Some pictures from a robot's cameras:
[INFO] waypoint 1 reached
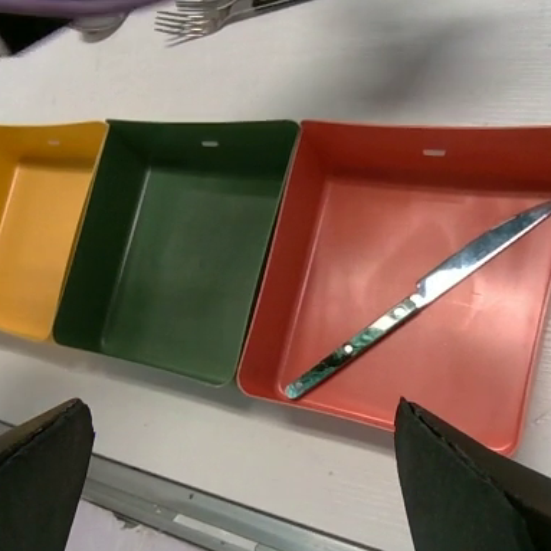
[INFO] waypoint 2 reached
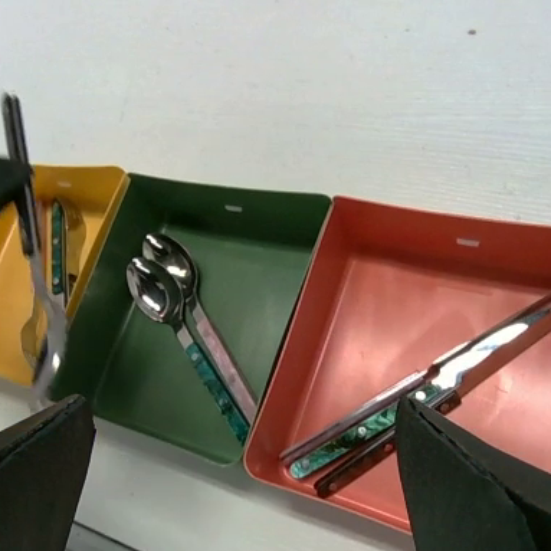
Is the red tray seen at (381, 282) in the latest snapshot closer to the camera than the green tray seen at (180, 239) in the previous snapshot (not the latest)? Yes
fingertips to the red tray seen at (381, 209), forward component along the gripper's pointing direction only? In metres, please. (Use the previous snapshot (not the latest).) 0.271
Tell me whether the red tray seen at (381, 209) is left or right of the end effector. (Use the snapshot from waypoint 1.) right
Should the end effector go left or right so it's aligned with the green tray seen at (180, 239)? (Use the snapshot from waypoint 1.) left
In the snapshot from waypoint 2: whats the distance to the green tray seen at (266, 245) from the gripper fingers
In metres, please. 0.338
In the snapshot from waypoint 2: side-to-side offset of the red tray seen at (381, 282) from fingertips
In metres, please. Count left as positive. -0.091
